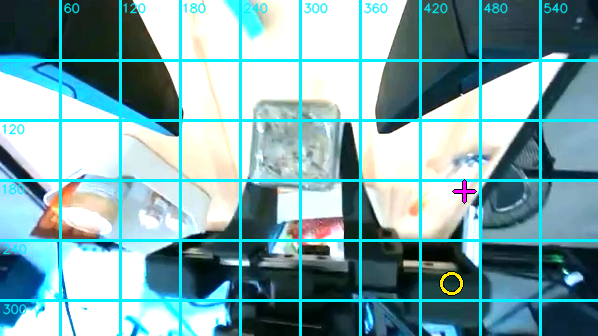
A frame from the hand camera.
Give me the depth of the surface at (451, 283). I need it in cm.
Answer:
Around 14.1 cm.
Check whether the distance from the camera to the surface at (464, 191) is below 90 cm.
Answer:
Yes.
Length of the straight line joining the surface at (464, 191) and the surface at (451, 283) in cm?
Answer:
Around 36.9 cm.
